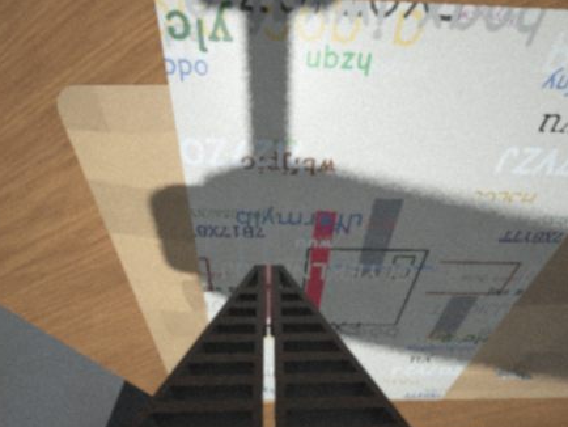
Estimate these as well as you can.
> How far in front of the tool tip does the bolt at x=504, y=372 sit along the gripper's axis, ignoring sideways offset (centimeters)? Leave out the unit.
2.6
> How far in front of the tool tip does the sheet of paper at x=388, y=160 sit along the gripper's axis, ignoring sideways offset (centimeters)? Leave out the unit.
3.9
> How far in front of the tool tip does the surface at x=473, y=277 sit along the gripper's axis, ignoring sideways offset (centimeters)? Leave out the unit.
3.6
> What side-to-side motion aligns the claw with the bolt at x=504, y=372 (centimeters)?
right: 19.4
